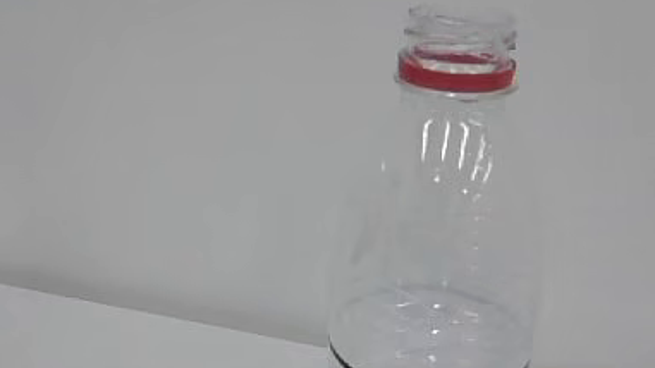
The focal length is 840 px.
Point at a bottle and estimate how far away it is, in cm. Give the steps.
Position in the image: (434, 272)
Edges: (331, 341), (528, 354)
Size in pixels = √((528 - 331)² + (354 - 341)²) = 197 px
Actual size ≈ 5.8 cm
Distance from the camera = focal length × actual size / size in pixels = 840 × 5.8 / 197 = 24.7 cm
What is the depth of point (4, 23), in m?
0.477
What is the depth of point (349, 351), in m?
0.247
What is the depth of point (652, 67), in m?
0.392
